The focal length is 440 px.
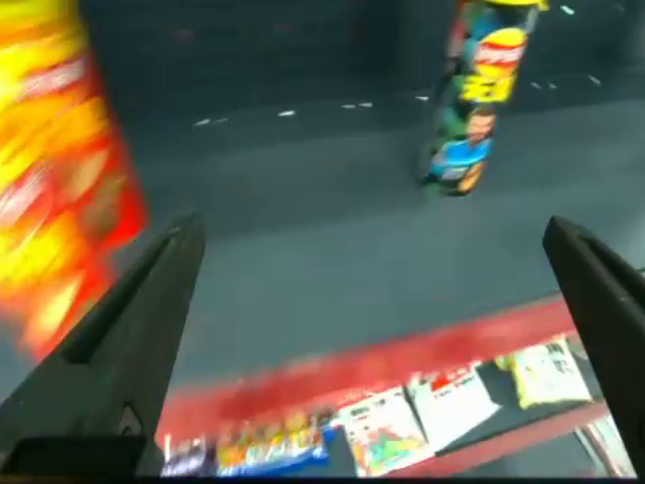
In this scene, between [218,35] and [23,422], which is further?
[218,35]

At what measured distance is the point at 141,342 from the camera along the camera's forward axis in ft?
0.29

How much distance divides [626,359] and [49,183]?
0.828ft

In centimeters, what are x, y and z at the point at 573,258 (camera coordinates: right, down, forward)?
(6.4, 0.4, 10.9)

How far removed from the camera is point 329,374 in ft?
1.09

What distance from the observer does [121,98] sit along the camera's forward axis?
0.49 m

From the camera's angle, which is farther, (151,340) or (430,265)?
(430,265)

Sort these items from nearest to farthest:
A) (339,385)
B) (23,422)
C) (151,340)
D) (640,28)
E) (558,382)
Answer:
1. (23,422)
2. (151,340)
3. (339,385)
4. (640,28)
5. (558,382)

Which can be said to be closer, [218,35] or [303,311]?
[303,311]

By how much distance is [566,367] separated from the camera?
0.76 m

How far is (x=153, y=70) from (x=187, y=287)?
43.3cm

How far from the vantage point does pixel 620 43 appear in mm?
590

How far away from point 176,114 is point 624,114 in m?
0.62

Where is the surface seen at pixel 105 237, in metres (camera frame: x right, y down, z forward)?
(-0.191, -0.004, 0.398)

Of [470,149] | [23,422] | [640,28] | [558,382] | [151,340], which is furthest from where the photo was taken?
[558,382]

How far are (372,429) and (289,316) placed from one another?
0.40 metres

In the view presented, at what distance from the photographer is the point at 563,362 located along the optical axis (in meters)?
0.77

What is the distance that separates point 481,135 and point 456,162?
37mm

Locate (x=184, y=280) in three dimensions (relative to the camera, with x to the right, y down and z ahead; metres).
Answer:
(-0.035, 0.010, 0.113)

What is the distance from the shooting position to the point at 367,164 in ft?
1.67

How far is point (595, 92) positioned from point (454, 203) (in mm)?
362

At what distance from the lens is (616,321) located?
9.0cm

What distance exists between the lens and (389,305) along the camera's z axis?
36.8 centimetres
